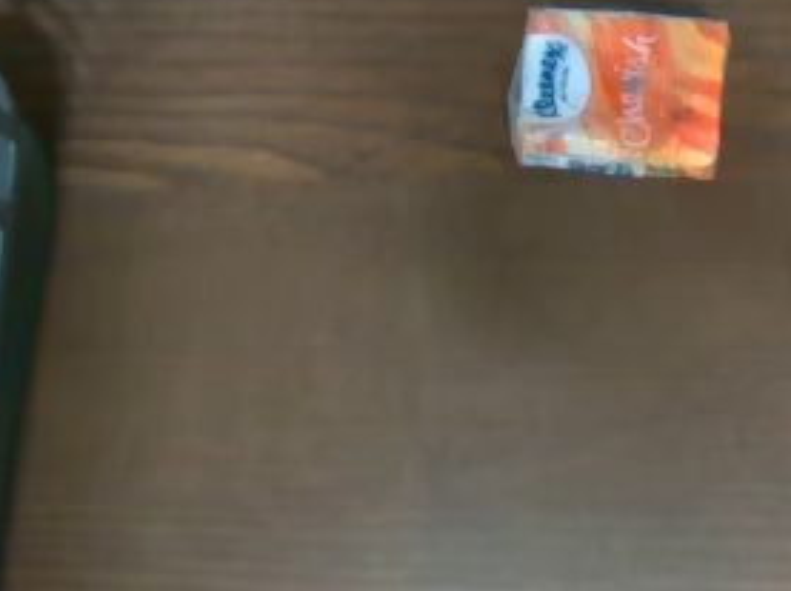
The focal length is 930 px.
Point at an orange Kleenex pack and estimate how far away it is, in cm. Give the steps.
Pixel: (621, 69)
Edges: (513, 84), (721, 102)
Size in pixels = sqrt((721 - 513)^2 + (102 - 84)^2) = 209 px
Actual size ≈ 7.3 cm
Depth = focal length * actual size / size in pixels = 930 * 7.3 / 209 = 32.5 cm
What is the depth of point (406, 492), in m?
0.339
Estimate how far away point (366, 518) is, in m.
0.339
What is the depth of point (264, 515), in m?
0.341
